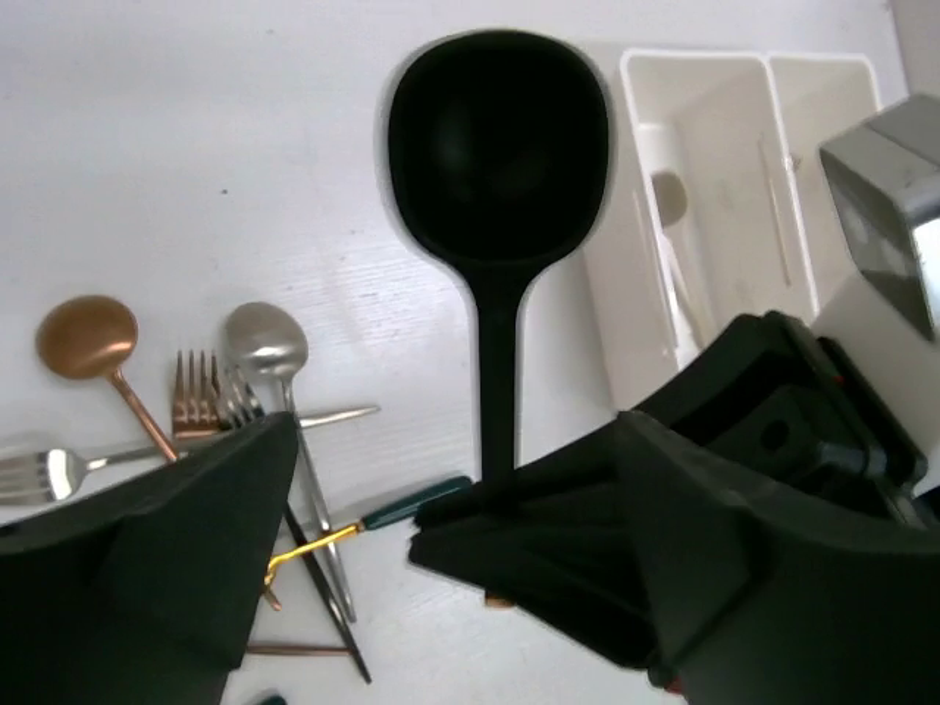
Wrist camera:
Left or right: which way does the black spoon @ (497, 140) travel to reach the silver spoon @ (669, 199) in this shot?
Right
Moving the silver spoon @ (669, 199) so it sits at the black spoon @ (497, 140): farther from the camera, or closer to the camera?
Closer
